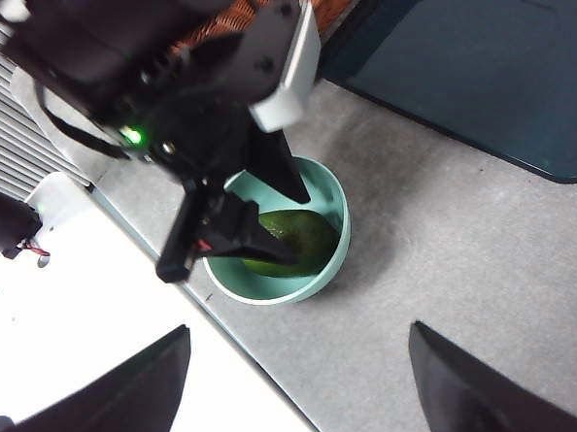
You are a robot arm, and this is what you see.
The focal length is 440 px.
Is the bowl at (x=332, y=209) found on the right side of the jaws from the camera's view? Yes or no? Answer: Yes
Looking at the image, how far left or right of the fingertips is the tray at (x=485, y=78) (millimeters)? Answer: Right: 150 millimeters
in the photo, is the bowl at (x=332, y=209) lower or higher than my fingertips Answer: Higher
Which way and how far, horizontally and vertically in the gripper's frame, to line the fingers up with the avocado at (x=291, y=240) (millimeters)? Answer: Left: 6 millimeters; down: 49 millimeters
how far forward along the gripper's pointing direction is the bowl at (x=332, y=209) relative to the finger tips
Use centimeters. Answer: 22.9 centimeters
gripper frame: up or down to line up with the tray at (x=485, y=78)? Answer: Up
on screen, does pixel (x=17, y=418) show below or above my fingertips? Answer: Below
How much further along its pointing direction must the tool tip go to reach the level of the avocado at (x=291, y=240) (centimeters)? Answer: 19.1 centimeters
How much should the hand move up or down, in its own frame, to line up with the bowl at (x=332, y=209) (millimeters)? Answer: Down: 38 millimeters
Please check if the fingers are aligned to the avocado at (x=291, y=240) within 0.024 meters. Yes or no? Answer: No
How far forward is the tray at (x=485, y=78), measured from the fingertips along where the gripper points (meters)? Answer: 0.273 meters
